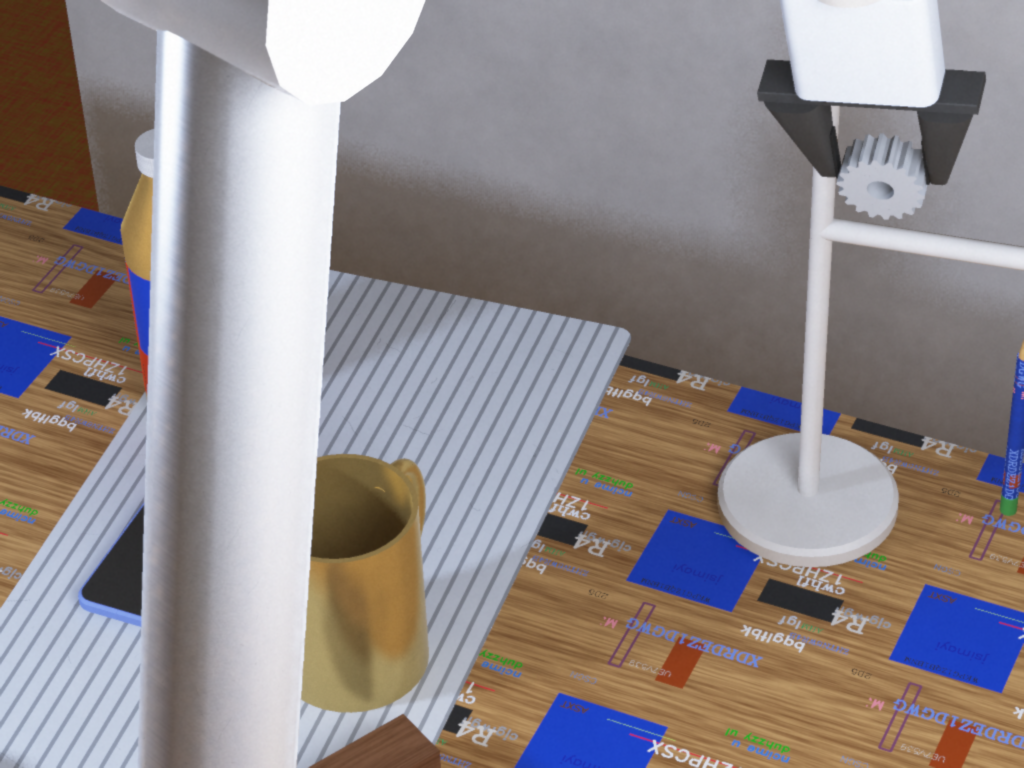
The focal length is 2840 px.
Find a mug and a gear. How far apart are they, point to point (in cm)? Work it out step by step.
Mug: pixel (368, 591), depth ~ 145.0 cm
Gear: pixel (883, 176), depth ~ 124.5 cm
Difference in the image plane ~ 30.8 cm
Depth difference = 145.0 - 124.5 = 20.5 cm
Straight-line distance = sqrt(difference in the image plane**2 + depth difference**2) = sqrt(30.8**2 + 20.5**2) = 37.0 cm
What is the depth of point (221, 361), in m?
0.900
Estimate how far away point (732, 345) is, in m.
2.116
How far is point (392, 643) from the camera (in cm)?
148.3
